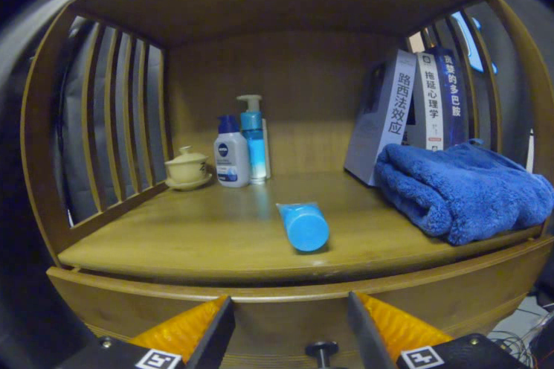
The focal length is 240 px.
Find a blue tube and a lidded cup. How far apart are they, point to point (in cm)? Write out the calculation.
Blue tube: at (303, 226), depth ≈ 17.2 cm
Lidded cup: at (187, 168), depth ≈ 38.3 cm
Offset in the image plane ≈ 21.1 cm
Depth offset = 38.3 - 17.2 = 21.1 cm
Straight-line distance = √(offset in the image plane² + depth offset²) = √(21.1² + 21.1²) = 29.8 cm
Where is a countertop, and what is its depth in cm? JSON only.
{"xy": [199, 235], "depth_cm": 21.9}
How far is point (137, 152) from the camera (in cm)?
33.5
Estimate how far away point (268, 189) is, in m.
0.373
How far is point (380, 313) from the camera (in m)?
0.112
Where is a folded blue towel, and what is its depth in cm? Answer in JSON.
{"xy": [463, 190], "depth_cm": 15.1}
